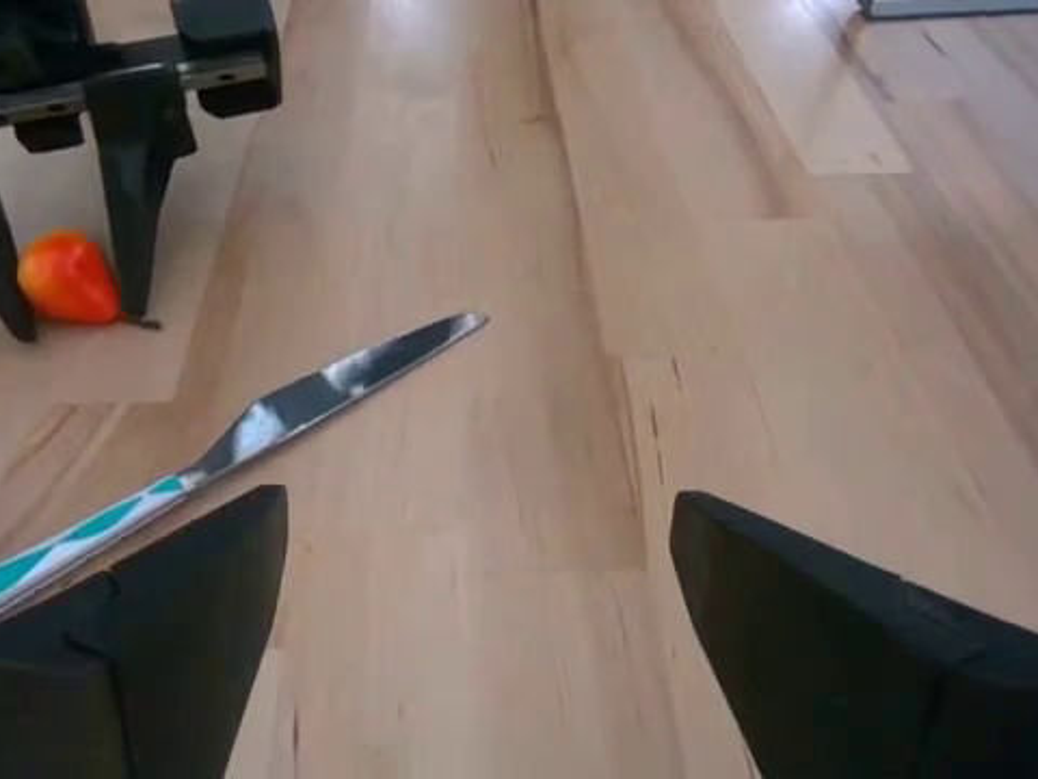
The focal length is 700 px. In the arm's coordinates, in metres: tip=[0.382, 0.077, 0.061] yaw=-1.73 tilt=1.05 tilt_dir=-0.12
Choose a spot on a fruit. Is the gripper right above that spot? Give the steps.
Fruit: at (72, 275)
Going straight down, the gripper lands at: (491, 675)
Gap right in the picture: about -0.136 m
Gap up in the picture: about 0.128 m
Picture right, in the arm's axes = (cos(yaw), sin(yaw)) = (cos(-1.73), sin(-1.73)) = (-0.159, -0.987)
Picture up, in the arm's axes = (-sin(yaw), cos(yaw)) = (0.987, -0.159)
Move = gap right * picture right + gap up * picture up = -0.136 * (-0.159, -0.987) + 0.128 * (0.987, -0.159) = (0.148, 0.114) m
New position = tip + move = (0.382, 0.077) + (0.148, 0.114) = (0.530, 0.191) m
Distance to move = sqrt(0.148^2 + 0.114^2) = 0.187 m
Lined up (within 0.02 m)? 0.187 >= 0.02, so no
